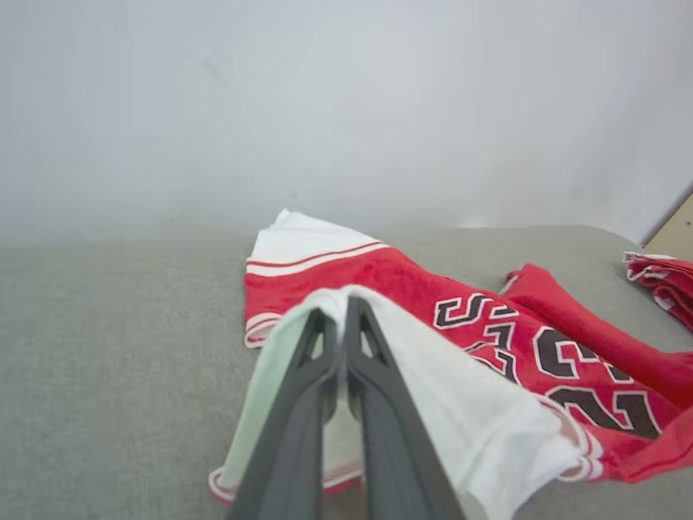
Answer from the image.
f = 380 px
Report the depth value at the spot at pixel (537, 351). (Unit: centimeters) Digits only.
27.9
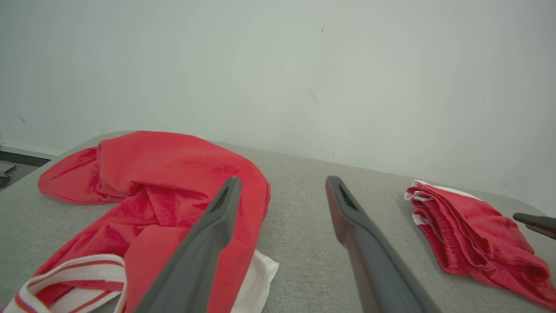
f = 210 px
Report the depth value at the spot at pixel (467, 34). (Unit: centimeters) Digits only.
56.9
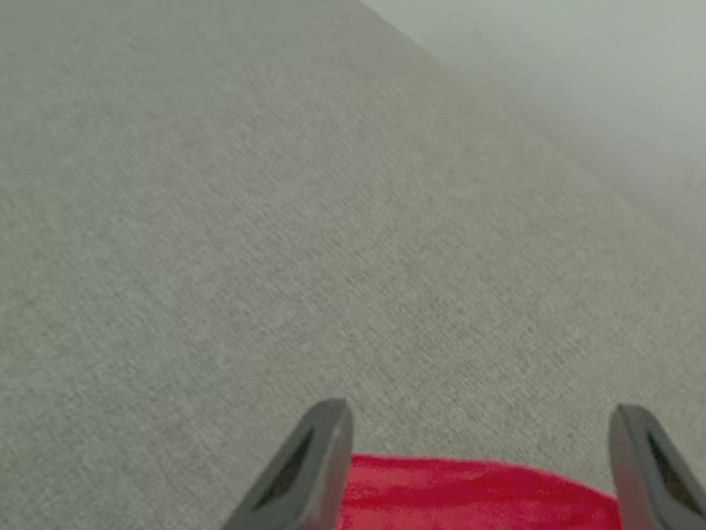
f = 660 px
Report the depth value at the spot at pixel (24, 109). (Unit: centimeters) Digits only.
33.2
